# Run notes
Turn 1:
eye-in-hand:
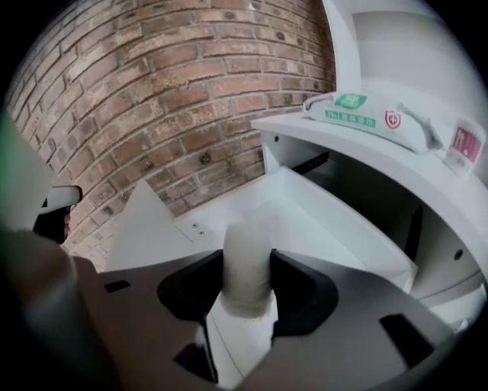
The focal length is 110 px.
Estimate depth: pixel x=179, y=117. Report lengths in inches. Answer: 9.5 in
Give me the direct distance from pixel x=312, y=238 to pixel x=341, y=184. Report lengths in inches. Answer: 19.5 in
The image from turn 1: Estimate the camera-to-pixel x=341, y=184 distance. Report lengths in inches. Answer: 20.3 in
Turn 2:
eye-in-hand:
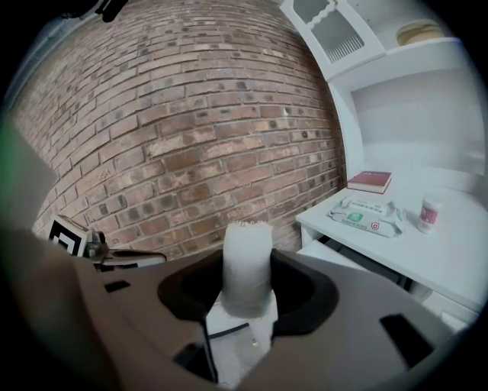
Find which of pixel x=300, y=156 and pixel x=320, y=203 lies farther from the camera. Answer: Pixel x=300, y=156
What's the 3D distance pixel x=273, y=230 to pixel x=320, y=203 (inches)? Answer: 9.1 in
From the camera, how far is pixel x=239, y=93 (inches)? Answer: 13.8 in
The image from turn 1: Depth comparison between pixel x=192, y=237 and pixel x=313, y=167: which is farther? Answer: Pixel x=313, y=167
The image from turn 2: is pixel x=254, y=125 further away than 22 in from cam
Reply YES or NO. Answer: NO
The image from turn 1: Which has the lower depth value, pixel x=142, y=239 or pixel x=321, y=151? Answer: Pixel x=142, y=239
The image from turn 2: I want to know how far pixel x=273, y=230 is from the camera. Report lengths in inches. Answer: 19.7 in
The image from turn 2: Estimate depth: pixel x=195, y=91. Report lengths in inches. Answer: 11.8 in
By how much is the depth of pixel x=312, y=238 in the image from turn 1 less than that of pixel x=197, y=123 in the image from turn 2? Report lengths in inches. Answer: 4.3 in
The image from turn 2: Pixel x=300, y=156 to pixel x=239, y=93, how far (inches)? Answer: 14.6 in
